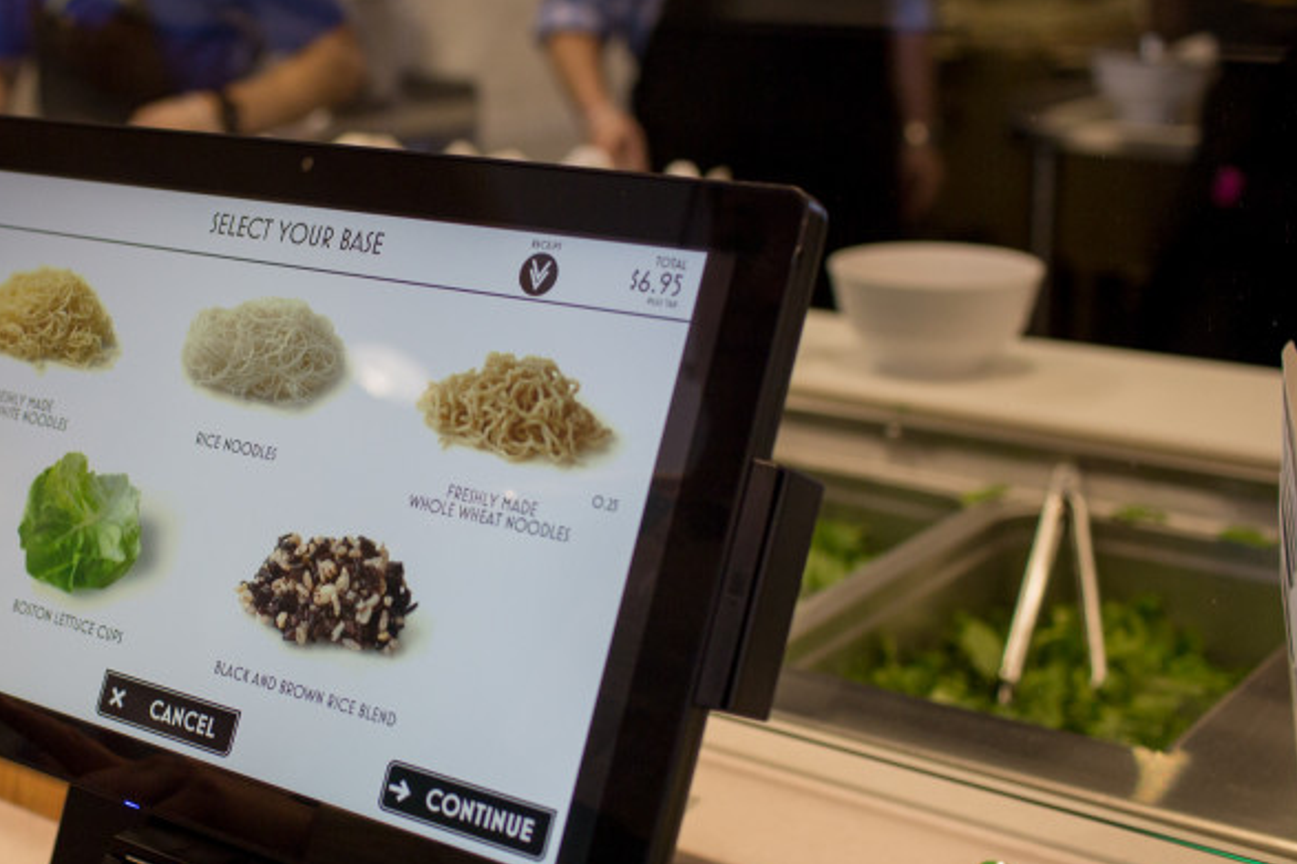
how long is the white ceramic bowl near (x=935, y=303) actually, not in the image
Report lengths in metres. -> 0.14 m
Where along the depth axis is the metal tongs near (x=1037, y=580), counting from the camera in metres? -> 1.87 m
